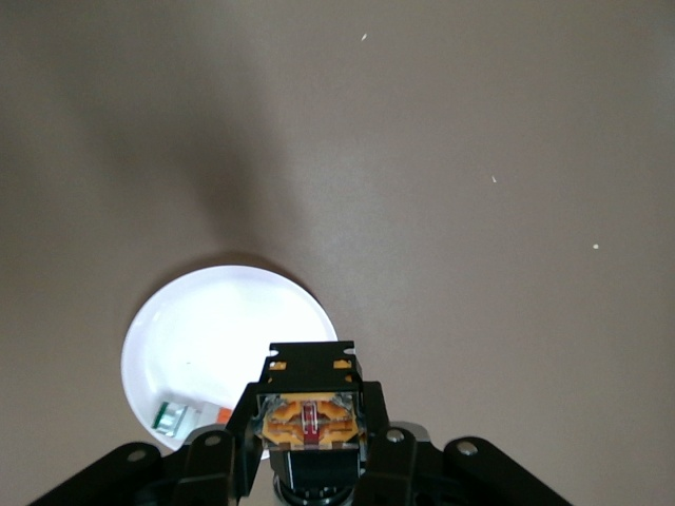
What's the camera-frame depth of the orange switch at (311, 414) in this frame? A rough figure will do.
Roughly 5 inches
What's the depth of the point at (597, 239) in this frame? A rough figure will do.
Roughly 16 inches
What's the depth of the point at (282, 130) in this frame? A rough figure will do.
Roughly 13 inches
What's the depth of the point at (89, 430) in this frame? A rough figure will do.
Roughly 14 inches
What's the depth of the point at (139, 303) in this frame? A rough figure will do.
Roughly 14 inches
